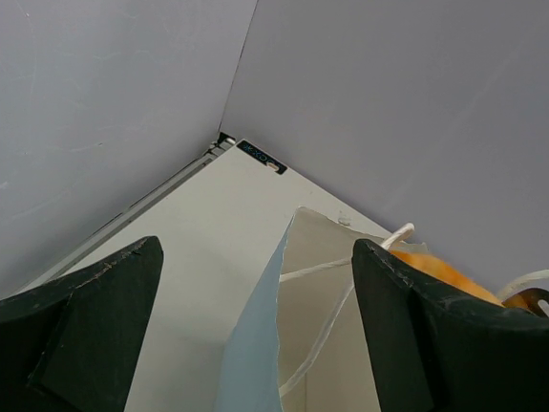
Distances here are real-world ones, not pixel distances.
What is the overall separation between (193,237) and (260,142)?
286mm

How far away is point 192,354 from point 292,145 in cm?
43.9

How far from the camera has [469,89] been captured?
0.560 meters

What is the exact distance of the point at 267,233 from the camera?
0.627 m

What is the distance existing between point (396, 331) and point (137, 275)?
8.1 cm

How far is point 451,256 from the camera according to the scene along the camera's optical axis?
28.68 inches

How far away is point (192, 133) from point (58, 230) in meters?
0.291

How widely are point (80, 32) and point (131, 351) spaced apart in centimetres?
32.8

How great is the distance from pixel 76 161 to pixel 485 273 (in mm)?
719

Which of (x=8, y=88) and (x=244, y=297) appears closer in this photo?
(x=8, y=88)

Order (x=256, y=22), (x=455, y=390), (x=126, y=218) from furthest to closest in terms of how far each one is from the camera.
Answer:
1. (x=256, y=22)
2. (x=126, y=218)
3. (x=455, y=390)

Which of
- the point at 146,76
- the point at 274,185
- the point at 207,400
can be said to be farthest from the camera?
the point at 274,185

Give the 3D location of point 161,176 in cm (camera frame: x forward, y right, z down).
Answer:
(66.2, -20.0, -5.3)

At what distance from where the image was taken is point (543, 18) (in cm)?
48.1

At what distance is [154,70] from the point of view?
18.44 inches

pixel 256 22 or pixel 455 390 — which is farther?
pixel 256 22

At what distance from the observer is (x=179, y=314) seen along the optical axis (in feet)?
1.563

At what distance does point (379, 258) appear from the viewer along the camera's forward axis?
0.117m

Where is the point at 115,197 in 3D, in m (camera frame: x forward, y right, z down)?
(0.553, -0.237, -0.013)

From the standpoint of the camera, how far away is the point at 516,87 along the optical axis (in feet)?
1.752

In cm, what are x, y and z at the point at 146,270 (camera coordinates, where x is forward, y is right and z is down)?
(13.1, -4.5, 2.3)

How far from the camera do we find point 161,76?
0.490 metres

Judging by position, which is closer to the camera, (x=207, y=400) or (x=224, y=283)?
(x=207, y=400)
